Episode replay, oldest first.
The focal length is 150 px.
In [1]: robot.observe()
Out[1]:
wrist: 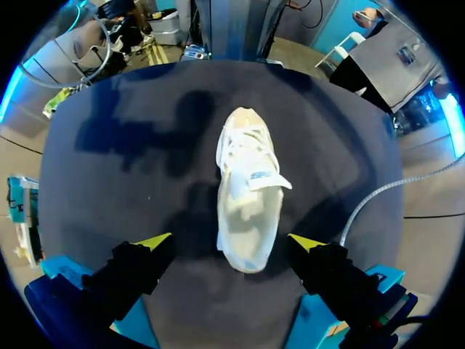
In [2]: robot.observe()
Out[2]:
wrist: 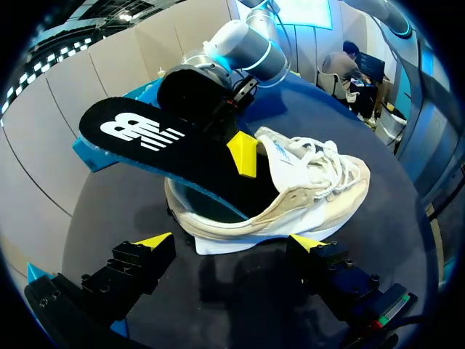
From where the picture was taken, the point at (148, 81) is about 1.934 meters away.
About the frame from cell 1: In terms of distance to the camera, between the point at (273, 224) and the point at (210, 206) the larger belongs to the point at (210, 206).
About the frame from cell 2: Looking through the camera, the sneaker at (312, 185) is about 0.120 meters away.
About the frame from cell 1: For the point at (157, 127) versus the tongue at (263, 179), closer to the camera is the tongue at (263, 179).
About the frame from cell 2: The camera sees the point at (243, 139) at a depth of 0.134 meters.
